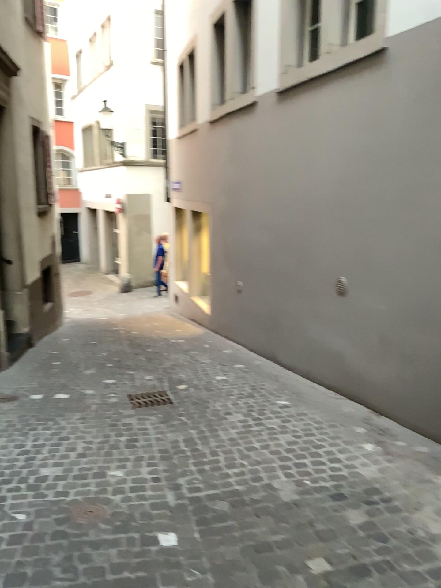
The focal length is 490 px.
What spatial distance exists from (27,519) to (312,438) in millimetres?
1870

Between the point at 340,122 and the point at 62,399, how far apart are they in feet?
11.2

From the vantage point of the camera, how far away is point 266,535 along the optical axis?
2322 millimetres

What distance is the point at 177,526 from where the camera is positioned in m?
2.42

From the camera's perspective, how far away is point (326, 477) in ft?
9.34

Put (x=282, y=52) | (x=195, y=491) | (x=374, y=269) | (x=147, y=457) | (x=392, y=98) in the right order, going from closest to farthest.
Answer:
(x=195, y=491) < (x=147, y=457) < (x=392, y=98) < (x=374, y=269) < (x=282, y=52)

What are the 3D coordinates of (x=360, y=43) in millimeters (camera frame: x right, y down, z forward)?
(1083, -1873, 3779)

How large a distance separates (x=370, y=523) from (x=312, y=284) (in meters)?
2.66

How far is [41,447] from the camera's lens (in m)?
3.34

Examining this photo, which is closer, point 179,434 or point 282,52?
point 179,434

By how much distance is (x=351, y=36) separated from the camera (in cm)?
393

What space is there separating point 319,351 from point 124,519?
107 inches

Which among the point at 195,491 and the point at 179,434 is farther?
the point at 179,434

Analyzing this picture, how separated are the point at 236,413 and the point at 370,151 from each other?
2.31 metres

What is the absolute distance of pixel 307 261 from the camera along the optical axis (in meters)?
4.80

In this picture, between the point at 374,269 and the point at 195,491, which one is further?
the point at 374,269

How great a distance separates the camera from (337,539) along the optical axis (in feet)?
7.41

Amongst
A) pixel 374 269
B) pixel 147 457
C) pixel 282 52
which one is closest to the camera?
pixel 147 457

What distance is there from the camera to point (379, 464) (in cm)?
300

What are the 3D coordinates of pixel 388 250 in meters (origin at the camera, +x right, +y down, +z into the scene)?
(1.25, -0.28, 3.64)

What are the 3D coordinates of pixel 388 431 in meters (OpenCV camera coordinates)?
(1.20, 1.02, 3.49)

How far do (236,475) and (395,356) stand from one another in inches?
60.1

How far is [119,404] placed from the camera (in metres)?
4.29
